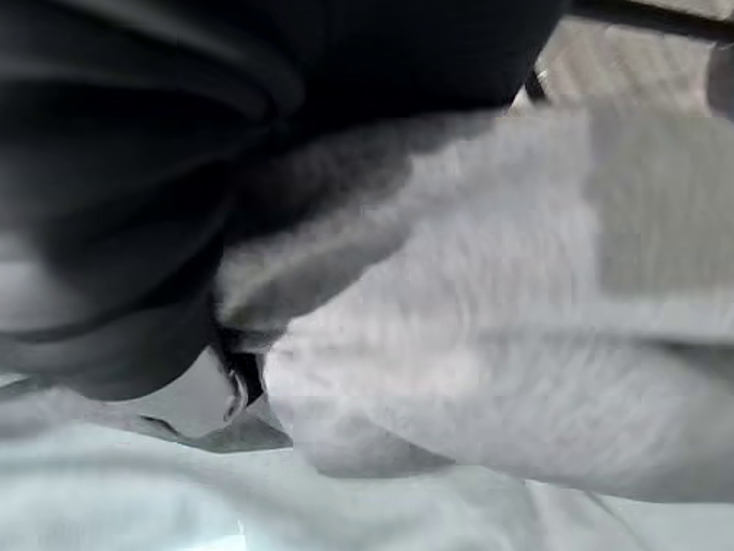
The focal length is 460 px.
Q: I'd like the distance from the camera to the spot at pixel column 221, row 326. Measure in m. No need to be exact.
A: Roughly 0.08 m
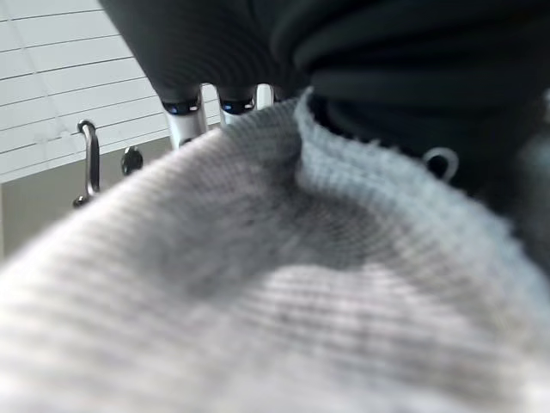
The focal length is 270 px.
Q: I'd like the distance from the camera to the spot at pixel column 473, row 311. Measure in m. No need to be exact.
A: Roughly 0.06 m
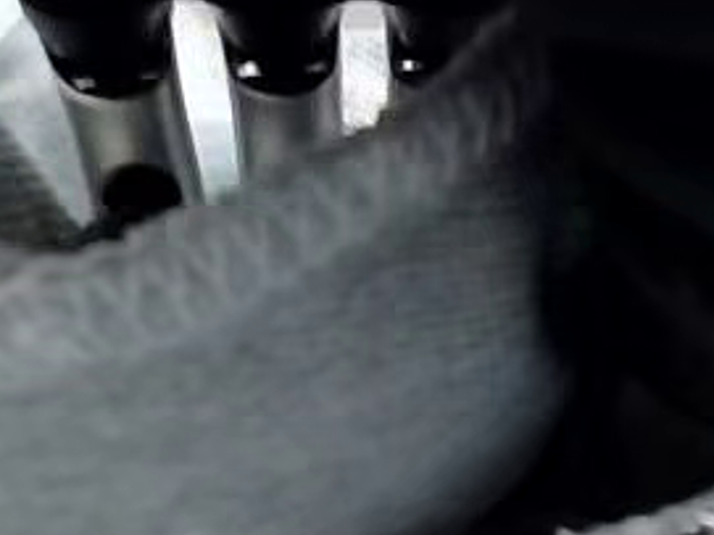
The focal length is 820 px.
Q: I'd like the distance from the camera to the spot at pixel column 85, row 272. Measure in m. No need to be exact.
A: Roughly 0.07 m
